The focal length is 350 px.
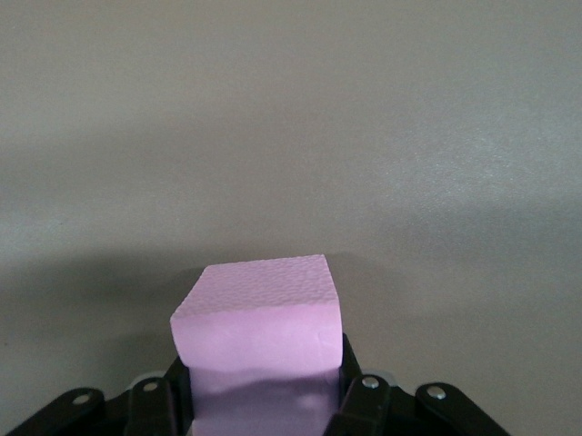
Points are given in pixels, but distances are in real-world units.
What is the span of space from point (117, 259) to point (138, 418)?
5.68 inches

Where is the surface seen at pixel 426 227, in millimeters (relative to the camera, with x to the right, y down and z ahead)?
(78, 5, 205)

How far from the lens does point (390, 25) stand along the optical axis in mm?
207

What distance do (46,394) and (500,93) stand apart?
33.1 centimetres

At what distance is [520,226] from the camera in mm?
202

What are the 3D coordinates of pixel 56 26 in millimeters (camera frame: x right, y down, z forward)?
(-148, -121, 219)

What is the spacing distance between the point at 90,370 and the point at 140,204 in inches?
4.25

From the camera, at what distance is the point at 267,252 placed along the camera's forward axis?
21.1cm

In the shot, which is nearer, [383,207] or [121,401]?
[121,401]

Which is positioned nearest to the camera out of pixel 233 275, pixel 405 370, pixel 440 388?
pixel 440 388

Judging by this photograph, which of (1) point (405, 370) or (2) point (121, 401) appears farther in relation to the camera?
(1) point (405, 370)

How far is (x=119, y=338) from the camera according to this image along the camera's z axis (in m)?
0.216

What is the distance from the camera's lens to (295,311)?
0.120m

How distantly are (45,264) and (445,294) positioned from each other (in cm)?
24.6

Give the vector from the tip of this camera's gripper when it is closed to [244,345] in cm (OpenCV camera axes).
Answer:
(-0.6, -1.6, -4.2)

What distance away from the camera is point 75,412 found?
0.321 ft

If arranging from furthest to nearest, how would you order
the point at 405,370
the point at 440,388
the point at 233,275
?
the point at 405,370
the point at 233,275
the point at 440,388

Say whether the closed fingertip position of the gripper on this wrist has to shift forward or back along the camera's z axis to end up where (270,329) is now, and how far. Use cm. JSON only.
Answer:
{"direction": "back", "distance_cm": 4.3}

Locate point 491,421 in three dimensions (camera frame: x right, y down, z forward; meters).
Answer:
(0.053, 0.054, 0.093)

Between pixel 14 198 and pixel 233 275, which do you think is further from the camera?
pixel 14 198

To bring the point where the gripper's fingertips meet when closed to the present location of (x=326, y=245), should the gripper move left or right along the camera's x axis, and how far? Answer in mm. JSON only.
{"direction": "right", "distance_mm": 30}

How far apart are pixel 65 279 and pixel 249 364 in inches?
6.27

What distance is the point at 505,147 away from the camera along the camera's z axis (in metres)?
0.203

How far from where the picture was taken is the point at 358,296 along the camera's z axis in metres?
0.208

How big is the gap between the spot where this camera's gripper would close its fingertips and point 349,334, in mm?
63

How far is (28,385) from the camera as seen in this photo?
0.219m
